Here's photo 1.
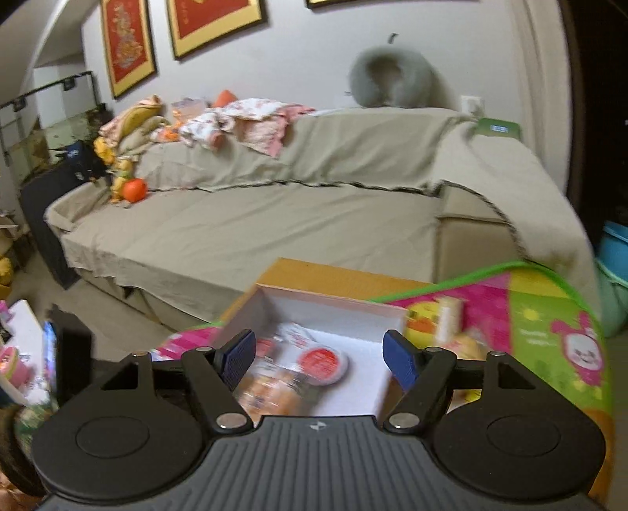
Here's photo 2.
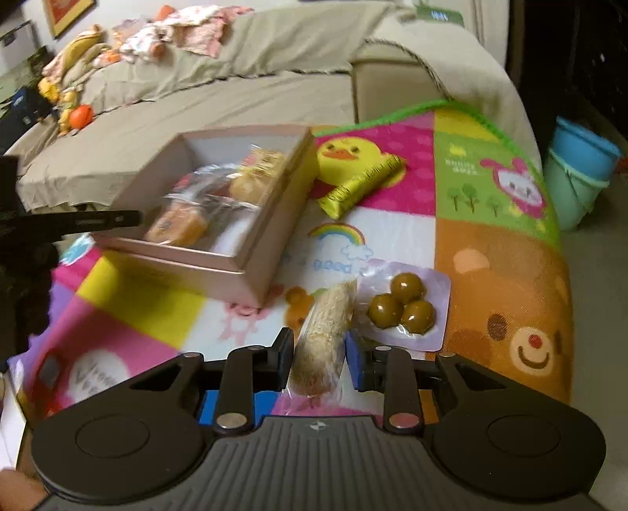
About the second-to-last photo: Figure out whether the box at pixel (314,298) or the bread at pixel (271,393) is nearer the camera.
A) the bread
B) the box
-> A) the bread
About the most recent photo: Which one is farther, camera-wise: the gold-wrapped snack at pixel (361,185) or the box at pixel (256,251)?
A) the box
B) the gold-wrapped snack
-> B) the gold-wrapped snack
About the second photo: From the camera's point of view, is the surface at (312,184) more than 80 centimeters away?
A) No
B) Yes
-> A) No
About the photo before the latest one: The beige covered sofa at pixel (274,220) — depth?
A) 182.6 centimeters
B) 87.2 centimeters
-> B) 87.2 centimeters
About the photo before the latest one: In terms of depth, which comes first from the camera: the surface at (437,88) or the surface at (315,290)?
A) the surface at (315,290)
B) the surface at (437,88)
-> A) the surface at (315,290)
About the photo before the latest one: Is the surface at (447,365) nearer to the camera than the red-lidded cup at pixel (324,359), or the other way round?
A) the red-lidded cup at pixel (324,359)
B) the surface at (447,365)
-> B) the surface at (447,365)
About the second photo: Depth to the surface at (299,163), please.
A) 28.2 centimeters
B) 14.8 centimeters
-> A) 28.2 centimeters
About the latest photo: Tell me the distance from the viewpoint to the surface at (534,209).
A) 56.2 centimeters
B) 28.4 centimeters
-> B) 28.4 centimeters
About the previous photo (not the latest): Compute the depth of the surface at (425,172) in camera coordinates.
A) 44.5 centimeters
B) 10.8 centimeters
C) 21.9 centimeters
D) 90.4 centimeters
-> D) 90.4 centimeters
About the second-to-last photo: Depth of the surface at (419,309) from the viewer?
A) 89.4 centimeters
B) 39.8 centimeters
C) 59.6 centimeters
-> B) 39.8 centimeters
